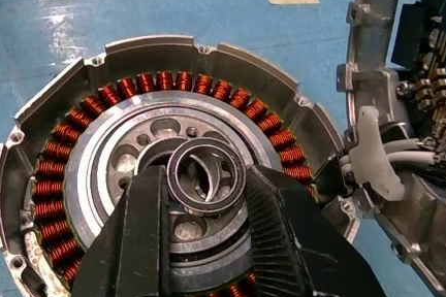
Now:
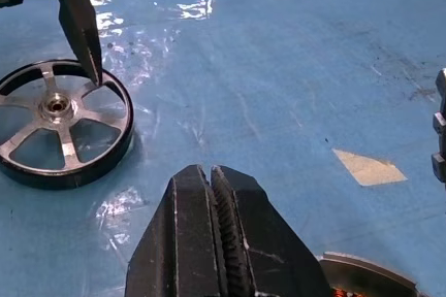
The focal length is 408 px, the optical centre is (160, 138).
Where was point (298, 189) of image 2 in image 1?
out of view
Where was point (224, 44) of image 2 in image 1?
out of view
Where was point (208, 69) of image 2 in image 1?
out of view
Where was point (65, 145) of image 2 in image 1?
out of view
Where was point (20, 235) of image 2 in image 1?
out of view
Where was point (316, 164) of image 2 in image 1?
out of view
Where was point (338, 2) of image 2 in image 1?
out of view
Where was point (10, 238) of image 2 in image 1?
out of view
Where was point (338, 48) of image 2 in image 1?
out of view
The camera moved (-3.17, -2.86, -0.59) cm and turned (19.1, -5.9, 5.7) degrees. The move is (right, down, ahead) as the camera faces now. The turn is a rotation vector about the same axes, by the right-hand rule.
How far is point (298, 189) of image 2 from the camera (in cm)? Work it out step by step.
In image 1: out of view, so can't triangulate
Depth by eye ≈ 20.3 cm
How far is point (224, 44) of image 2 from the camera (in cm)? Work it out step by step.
In image 1: out of view, so can't triangulate
Depth by eye ≈ 32.4 cm
